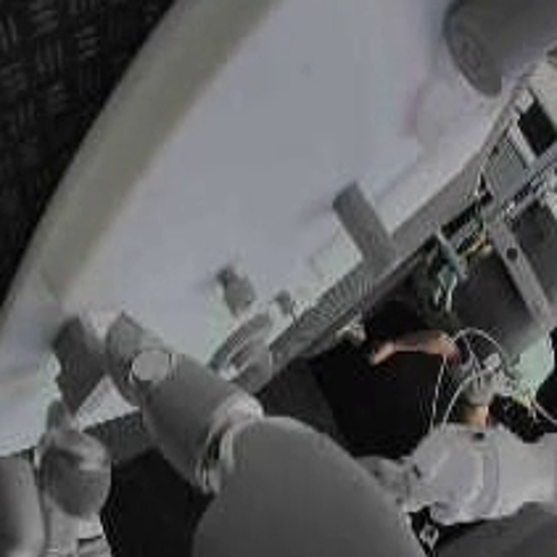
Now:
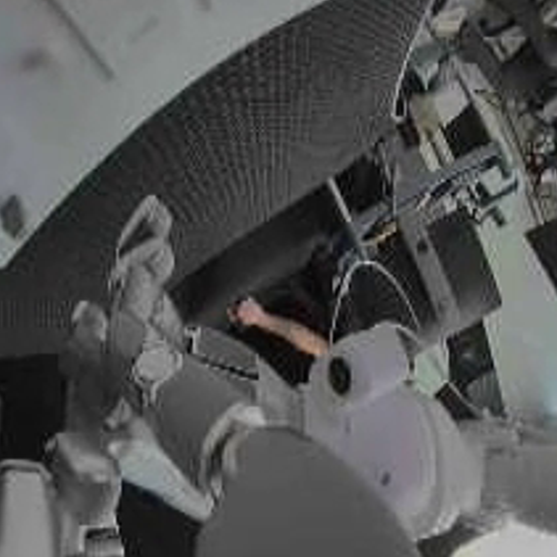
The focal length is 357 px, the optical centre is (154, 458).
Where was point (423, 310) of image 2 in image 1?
[523, 312]
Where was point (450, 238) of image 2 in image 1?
[537, 241]
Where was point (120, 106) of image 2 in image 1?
[324, 286]
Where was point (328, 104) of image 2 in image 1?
[433, 215]
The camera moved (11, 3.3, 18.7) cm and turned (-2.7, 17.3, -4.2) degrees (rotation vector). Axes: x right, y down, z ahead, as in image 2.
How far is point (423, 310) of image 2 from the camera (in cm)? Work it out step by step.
Match in image 1: (523, 312)
Lens distortion: too large to triangulate
Estimated depth ≈ 99.1 cm
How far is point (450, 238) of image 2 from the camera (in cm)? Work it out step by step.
Match in image 1: (537, 241)
Lens distortion: too large to triangulate
Estimated depth ≈ 87.0 cm
